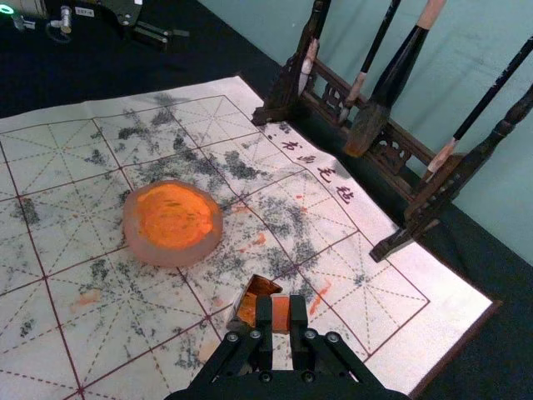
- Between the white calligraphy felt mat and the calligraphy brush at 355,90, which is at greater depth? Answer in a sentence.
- The calligraphy brush sits farther back.
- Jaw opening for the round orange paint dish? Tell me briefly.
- 9.0 centimetres or so.
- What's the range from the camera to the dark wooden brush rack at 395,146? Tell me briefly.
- Roughly 35.6 centimetres from the viewpoint.
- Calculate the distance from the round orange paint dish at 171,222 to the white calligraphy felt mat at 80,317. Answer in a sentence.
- It's about 10.8 centimetres.
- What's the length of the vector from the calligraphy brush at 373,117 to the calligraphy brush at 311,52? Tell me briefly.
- Looks like 12.7 centimetres.
